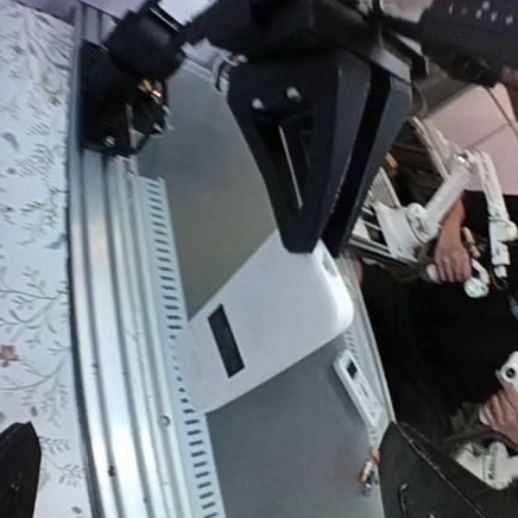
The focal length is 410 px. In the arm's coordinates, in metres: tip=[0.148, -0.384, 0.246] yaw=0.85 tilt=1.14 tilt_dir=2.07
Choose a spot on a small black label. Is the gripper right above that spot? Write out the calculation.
Small black label: pixel (218, 321)
Spot straight below the gripper: (14, 456)
Gap right in the picture ≈ 0.062 m
Gap up in the picture ≈ 0.077 m
Picture right, in the arm's axes = (cos(yaw), sin(yaw)) = (cos(0.85), sin(0.85)) = (0.660, 0.751)
Picture up, in the arm's axes = (-sin(yaw), cos(yaw)) = (-0.751, 0.660)
Move = gap right × picture right + gap up × picture up = 0.062 × (0.660, 0.751) + 0.077 × (-0.751, 0.660) = (-0.017, 0.097) m
New position = tip + move = (0.148, -0.384) + (-0.017, 0.097) = (0.131, -0.287) m
Length of the move = √((-0.017)² + 0.097²) = 0.098 m
Lined up (within 0.02 m)? 0.098 ≥ 0.02, so no
